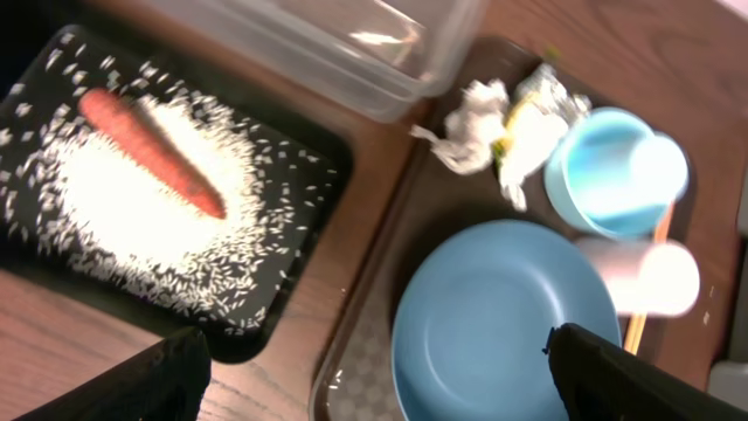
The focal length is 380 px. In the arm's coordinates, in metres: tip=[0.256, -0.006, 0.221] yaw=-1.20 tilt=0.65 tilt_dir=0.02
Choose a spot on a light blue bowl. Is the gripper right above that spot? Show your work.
Light blue bowl: at (507, 282)
Going straight down, the gripper lands at: (306, 290)
Offset right in the picture ~ 0.185 m
Offset up in the picture ~ 0.007 m
Picture right, in the arm's axes = (cos(yaw), sin(yaw)) = (cos(-1.20), sin(-1.20)) = (0.362, -0.932)
Picture up, in the arm's axes = (-sin(yaw), cos(yaw)) = (0.932, 0.362)
Move = offset right * picture right + offset up * picture up = 0.185 * (0.362, -0.932) + 0.007 * (0.932, 0.362) = (0.073, -0.170) m
Target = tip + move = (0.256, -0.006) + (0.073, -0.170) = (0.329, -0.176) m
Distance to move = sqrt(0.073**2 + (-0.170)**2) = 0.185 m
Lined up (within 0.02 m)? 0.185 >= 0.02, so no
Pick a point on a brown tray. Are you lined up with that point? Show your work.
Brown tray: at (445, 202)
Going straight down, the gripper lands at: (306, 290)
Offset right in the picture ~ 0.124 m
Offset up in the picture ~ 0.079 m
Picture right, in the arm's axes = (cos(yaw), sin(yaw)) = (cos(-1.20), sin(-1.20)) = (0.362, -0.932)
Picture up, in the arm's axes = (-sin(yaw), cos(yaw)) = (0.932, 0.362)
Move = offset right * picture right + offset up * picture up = 0.124 * (0.362, -0.932) + 0.079 * (0.932, 0.362) = (0.119, -0.087) m
Target = tip + move = (0.256, -0.006) + (0.119, -0.087) = (0.375, -0.093) m
Distance to move = sqrt(0.119**2 + (-0.087)**2) = 0.147 m
Lined up (within 0.02 m)? 0.147 >= 0.02, so no
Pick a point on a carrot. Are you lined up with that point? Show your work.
Carrot: at (108, 112)
Going straight down, the gripper lands at: (306, 290)
Offset right in the picture ~ -0.149 m
Offset up in the picture ~ 0.128 m
Picture right, in the arm's axes = (cos(yaw), sin(yaw)) = (cos(-1.20), sin(-1.20)) = (0.362, -0.932)
Picture up, in the arm's axes = (-sin(yaw), cos(yaw)) = (0.932, 0.362)
Move = offset right * picture right + offset up * picture up = -0.149 * (0.362, -0.932) + 0.128 * (0.932, 0.362) = (0.065, 0.185) m
Target = tip + move = (0.256, -0.006) + (0.065, 0.185) = (0.321, 0.179) m
Distance to move = sqrt(0.065**2 + 0.185**2) = 0.196 m
Lined up (within 0.02 m)? 0.196 >= 0.02, so no
